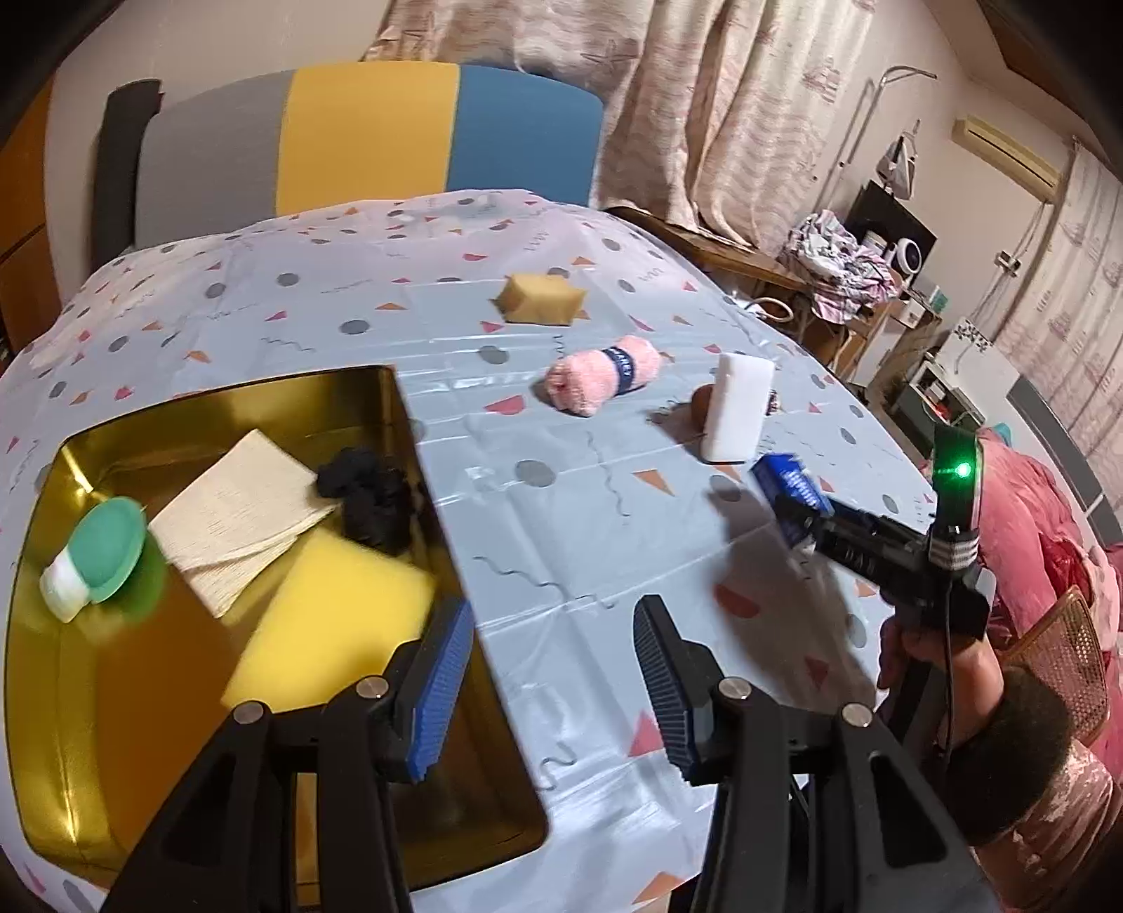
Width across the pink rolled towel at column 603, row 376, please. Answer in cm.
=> Approx. 4.7 cm
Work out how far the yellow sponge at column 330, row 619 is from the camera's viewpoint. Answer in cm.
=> Approx. 16.2 cm
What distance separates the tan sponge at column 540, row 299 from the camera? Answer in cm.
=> Approx. 42.5 cm
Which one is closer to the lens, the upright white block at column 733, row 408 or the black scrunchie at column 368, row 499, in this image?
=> The black scrunchie
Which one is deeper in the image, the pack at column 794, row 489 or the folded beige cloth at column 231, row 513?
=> The pack
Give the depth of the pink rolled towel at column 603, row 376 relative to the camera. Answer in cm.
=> Approx. 35.5 cm
